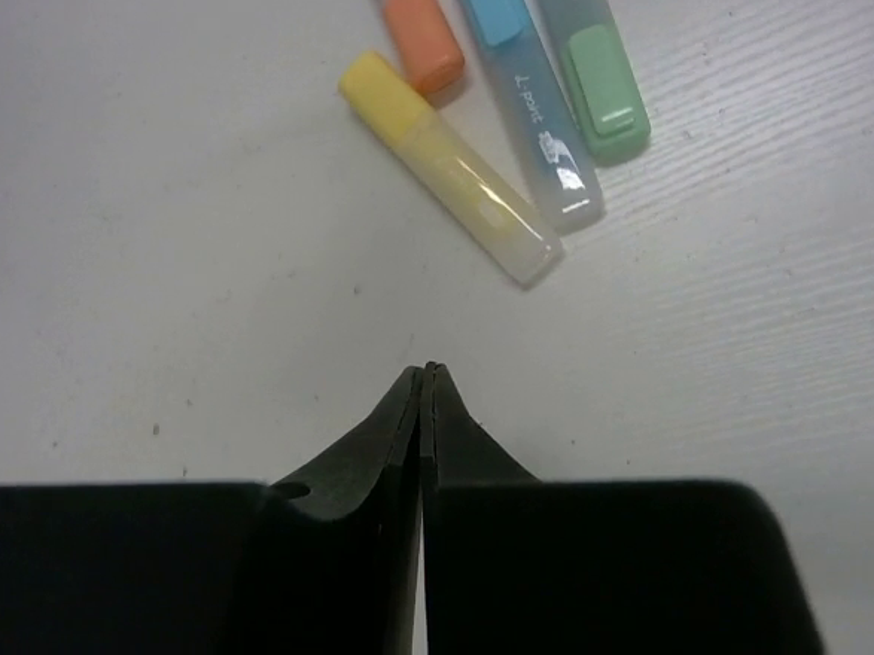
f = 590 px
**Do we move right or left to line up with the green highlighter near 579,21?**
Right.

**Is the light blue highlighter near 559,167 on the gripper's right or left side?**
Right.

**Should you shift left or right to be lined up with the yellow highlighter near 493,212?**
Right.

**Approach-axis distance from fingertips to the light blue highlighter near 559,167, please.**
96mm.

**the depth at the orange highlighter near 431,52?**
232mm.

